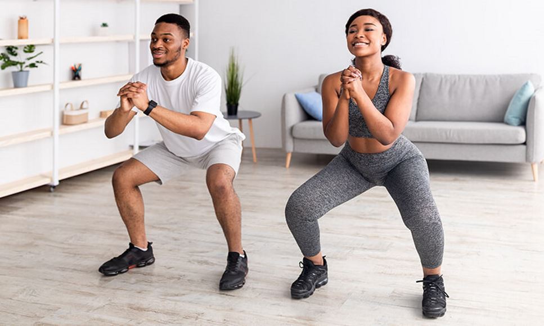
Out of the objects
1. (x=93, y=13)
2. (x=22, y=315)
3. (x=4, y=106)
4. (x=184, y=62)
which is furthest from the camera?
(x=93, y=13)

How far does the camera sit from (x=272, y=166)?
5.96m

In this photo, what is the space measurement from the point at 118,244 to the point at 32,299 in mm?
809

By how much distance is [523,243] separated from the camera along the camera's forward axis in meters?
3.75

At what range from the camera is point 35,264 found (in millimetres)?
3334

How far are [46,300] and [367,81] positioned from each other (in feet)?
4.98

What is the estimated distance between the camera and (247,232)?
3922mm

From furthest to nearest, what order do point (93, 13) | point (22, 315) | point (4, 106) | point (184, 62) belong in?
point (93, 13) > point (4, 106) > point (184, 62) > point (22, 315)

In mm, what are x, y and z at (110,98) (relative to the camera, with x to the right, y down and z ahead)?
(-1250, -503, 5699)

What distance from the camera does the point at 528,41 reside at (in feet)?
19.8

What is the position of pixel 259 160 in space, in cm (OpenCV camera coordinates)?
(-11, -2, 621)

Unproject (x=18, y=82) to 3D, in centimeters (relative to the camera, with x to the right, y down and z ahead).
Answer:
(-154, -49, 446)

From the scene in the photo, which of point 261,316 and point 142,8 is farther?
point 142,8

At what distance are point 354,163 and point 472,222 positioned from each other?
1548 millimetres

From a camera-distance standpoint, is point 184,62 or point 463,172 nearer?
point 184,62

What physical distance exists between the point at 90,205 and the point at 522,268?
2532 mm

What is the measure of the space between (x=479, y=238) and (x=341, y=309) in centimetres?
132

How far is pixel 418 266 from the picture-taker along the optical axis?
10.9 ft

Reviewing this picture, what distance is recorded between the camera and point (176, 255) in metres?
3.50

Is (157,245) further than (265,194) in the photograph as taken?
No

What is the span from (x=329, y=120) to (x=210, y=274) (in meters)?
0.89

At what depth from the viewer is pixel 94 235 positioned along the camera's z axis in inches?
150

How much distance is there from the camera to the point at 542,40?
19.7ft
